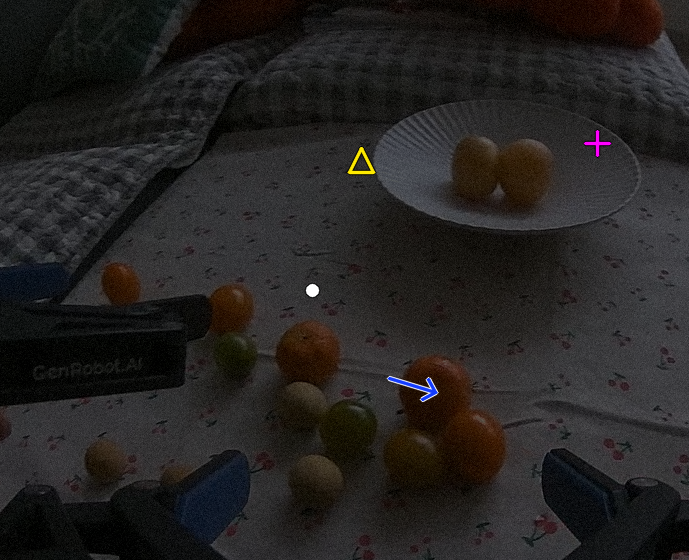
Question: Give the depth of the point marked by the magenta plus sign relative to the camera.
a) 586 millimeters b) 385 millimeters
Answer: b) 385 millimeters

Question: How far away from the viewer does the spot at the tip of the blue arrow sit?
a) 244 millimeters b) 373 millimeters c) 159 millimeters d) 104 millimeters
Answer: a) 244 millimeters

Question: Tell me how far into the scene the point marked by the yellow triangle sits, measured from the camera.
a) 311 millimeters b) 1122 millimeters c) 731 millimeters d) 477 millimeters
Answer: d) 477 millimeters

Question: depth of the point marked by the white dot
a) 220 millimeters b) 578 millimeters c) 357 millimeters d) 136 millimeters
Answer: c) 357 millimeters

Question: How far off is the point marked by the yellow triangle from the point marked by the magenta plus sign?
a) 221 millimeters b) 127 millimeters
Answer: a) 221 millimeters

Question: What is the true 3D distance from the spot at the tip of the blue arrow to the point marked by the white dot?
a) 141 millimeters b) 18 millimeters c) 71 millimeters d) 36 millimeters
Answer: a) 141 millimeters

